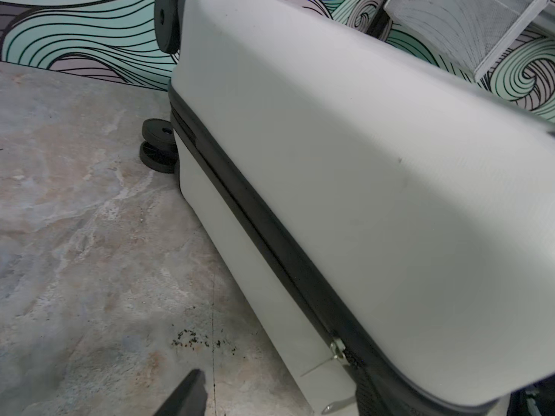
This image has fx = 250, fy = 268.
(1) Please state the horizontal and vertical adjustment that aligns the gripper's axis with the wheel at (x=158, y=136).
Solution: Left: 152 mm, up: 43 mm.
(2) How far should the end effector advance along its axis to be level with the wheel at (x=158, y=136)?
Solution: Approx. 267 mm.
